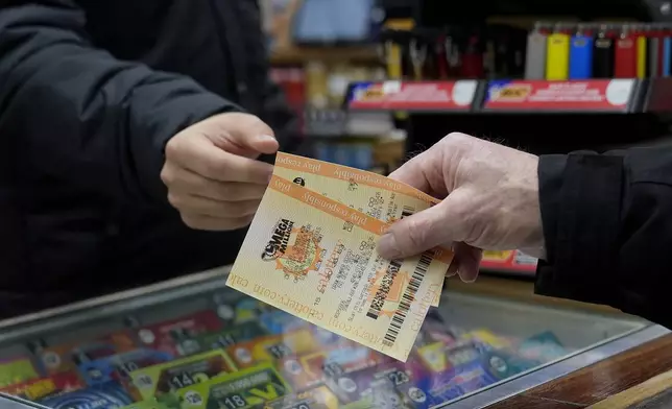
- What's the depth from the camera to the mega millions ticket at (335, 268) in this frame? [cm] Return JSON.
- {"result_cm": 83.9}
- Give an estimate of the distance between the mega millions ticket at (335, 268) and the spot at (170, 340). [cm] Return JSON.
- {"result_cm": 22.8}
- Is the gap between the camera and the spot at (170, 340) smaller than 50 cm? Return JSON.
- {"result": false}
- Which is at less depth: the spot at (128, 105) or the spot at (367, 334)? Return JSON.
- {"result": "spot at (367, 334)"}
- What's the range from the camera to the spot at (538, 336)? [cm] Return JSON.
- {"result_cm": 100.9}
